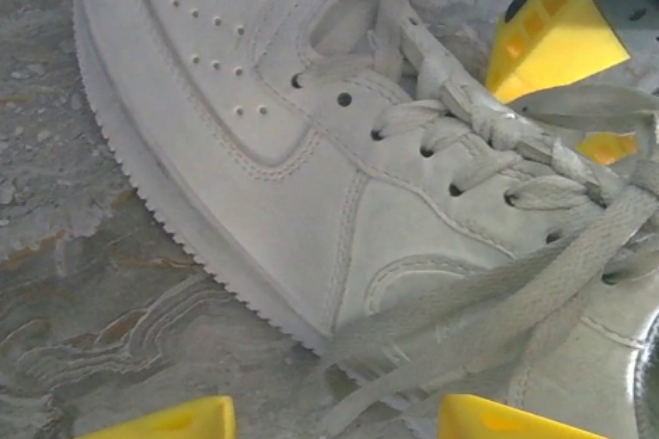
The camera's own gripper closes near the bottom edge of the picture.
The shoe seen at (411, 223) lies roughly 6 centimetres from the fingertips.
